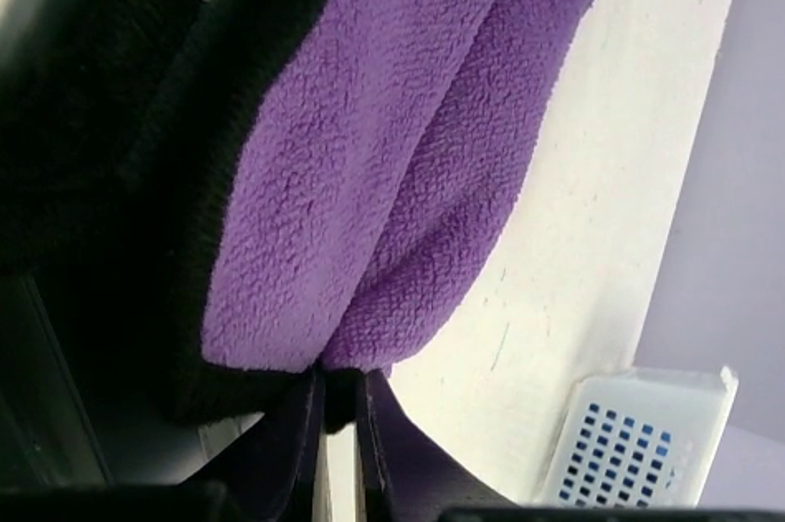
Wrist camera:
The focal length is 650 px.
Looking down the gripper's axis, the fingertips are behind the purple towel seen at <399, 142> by 27 mm.
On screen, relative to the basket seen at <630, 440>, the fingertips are higher.
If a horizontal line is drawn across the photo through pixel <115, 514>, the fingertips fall above it.
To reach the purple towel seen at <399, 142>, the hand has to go right.
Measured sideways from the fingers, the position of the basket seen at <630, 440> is 211 mm to the right.
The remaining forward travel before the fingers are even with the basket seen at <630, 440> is 144 mm.
